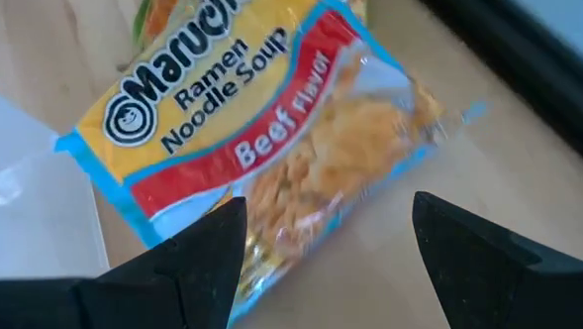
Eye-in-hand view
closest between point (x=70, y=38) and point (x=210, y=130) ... Point (x=210, y=130).
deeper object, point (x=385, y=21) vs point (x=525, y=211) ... Point (x=385, y=21).
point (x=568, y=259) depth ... 63 mm.
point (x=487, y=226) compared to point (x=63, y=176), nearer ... Point (x=487, y=226).
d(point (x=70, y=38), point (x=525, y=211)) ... 288 mm.
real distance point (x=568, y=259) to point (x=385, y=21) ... 149 mm.
